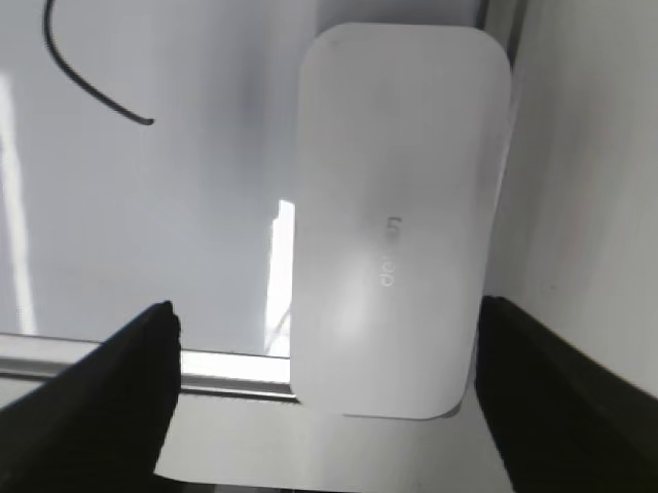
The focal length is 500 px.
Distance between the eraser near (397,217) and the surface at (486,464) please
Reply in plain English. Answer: The eraser near (397,217) and the surface at (486,464) sit about 14 centimeters from each other.
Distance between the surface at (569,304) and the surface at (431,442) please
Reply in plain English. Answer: The surface at (569,304) and the surface at (431,442) sit about 9 centimeters from each other.
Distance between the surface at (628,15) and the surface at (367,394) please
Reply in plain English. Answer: The surface at (628,15) and the surface at (367,394) sit about 16 centimeters from each other.
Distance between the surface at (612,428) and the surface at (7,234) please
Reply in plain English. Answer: The surface at (612,428) and the surface at (7,234) sit about 21 centimeters from each other.
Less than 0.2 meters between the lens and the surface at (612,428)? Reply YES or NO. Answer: YES
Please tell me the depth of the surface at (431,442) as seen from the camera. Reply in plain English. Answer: Along the camera's viewing axis, the surface at (431,442) is 23 centimeters out.
